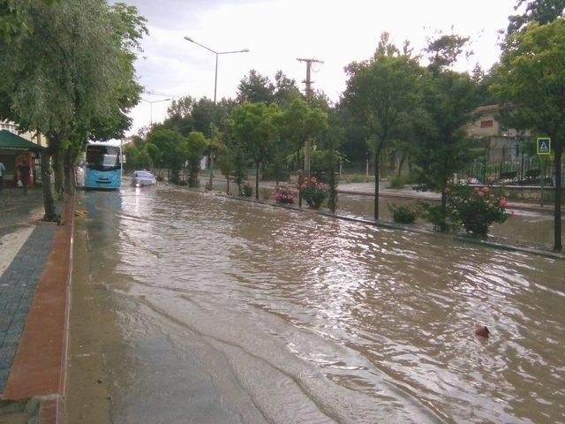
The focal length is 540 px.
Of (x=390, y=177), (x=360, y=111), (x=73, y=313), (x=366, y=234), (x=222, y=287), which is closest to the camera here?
(x=73, y=313)

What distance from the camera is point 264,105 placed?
29.9 m

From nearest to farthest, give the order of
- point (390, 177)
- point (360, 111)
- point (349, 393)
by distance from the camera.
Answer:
point (349, 393) → point (360, 111) → point (390, 177)

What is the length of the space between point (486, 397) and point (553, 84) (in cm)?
870

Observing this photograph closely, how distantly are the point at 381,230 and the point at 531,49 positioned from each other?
261 inches

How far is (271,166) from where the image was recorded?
53.8m

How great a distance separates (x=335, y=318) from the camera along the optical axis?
22.1ft

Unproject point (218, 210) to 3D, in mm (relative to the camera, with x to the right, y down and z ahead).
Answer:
(-2654, -55, 22188)

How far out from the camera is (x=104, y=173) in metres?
35.4

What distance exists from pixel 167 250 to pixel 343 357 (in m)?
6.93

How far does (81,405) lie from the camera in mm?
4160

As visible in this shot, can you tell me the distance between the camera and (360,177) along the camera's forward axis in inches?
1906

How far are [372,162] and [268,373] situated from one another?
164 ft

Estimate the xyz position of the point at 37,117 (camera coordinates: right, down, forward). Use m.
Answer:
(-5.16, -1.98, 11.27)

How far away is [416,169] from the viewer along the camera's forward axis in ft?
49.6

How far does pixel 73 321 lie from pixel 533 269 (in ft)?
27.3

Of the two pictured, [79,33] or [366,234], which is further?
[366,234]

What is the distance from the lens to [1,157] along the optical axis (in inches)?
1246

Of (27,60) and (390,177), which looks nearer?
(27,60)

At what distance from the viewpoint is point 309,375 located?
493 cm

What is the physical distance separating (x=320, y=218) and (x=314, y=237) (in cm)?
539

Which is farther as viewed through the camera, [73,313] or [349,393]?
[73,313]

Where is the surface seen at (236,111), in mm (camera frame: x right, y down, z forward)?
(-2627, -5679, 30328)
